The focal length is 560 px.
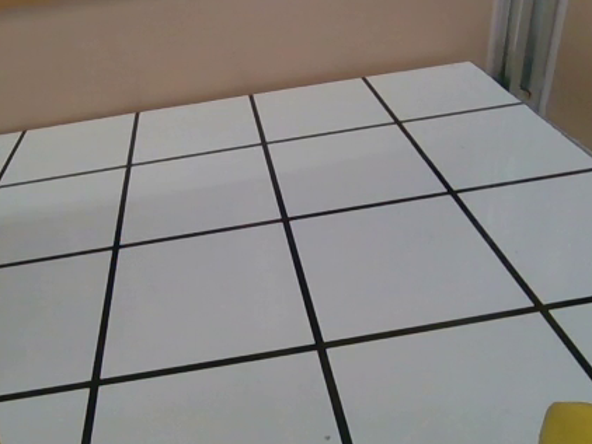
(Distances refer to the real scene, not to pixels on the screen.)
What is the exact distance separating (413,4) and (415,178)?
0.669 ft

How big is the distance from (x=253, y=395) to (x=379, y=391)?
0.051 m

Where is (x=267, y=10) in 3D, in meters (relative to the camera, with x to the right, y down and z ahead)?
(-0.024, -0.175, 0.460)

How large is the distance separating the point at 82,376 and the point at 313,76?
0.345m

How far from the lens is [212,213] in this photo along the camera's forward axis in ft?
1.105

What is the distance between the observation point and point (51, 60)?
0.448 metres

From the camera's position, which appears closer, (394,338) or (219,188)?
(394,338)

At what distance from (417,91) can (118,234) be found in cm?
27.0

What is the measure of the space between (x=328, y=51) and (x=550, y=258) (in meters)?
0.282

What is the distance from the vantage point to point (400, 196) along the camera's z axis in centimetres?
33.7

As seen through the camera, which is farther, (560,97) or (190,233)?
(560,97)

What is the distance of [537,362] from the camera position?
23.0 cm

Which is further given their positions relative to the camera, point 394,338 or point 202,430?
point 394,338

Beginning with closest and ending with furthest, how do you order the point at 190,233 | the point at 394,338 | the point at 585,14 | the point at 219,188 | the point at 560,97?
the point at 394,338, the point at 190,233, the point at 219,188, the point at 585,14, the point at 560,97

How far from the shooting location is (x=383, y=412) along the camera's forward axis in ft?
0.705

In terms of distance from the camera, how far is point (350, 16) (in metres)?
0.475

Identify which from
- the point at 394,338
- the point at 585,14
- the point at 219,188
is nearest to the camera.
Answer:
the point at 394,338

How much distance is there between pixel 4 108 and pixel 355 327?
1.241 ft

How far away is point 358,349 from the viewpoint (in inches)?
9.50

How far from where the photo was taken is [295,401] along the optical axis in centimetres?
22.1

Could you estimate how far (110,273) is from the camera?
297 mm

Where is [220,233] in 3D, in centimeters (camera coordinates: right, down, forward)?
(-4.4, 0.7, 32.0)

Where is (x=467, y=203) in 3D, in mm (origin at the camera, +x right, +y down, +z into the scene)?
(98, -10, 327)
